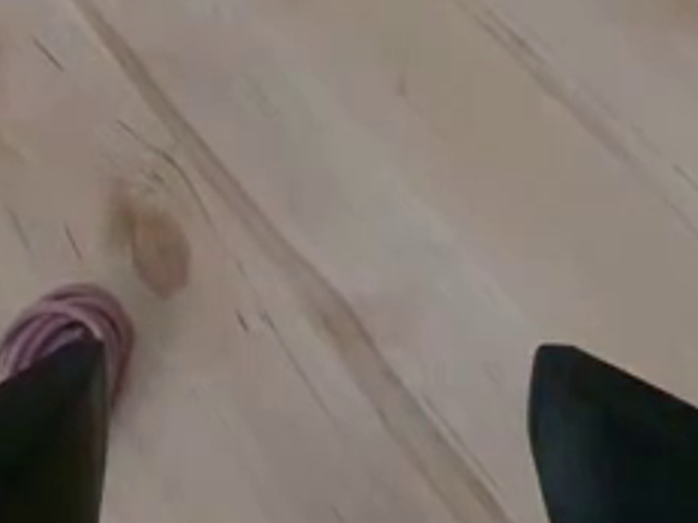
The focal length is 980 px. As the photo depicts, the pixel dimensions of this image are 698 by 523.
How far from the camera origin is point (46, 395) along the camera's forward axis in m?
0.088

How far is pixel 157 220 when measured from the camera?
0.282m

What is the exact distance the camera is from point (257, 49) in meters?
0.294

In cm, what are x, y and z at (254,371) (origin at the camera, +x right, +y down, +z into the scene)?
(-2.6, 2.9, 26.1)

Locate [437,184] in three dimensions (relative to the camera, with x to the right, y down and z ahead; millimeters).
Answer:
(23, -21, 267)

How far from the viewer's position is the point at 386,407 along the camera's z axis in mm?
250

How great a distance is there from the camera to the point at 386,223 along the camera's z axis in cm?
26.6

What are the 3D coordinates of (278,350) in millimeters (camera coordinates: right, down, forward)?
(-20, 24, 261)

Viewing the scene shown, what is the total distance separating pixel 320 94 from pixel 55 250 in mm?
92

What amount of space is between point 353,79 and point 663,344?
11.1 centimetres

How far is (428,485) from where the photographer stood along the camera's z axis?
24.1 cm

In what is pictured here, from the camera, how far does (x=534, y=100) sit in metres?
0.269

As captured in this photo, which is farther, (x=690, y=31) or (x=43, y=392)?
(x=690, y=31)

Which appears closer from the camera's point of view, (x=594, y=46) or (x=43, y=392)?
(x=43, y=392)

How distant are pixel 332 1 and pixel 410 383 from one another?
11.9 cm

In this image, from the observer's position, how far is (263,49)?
0.293 meters

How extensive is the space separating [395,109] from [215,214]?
2.33 inches

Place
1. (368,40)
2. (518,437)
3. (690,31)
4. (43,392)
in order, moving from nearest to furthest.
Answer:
(43,392) → (518,437) → (690,31) → (368,40)

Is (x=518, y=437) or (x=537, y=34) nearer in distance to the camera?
(x=518, y=437)

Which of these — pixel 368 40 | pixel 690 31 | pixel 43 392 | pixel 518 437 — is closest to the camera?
pixel 43 392

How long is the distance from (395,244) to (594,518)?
173 mm

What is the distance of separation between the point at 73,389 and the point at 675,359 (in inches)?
7.09

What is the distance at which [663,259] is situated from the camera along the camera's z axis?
247mm
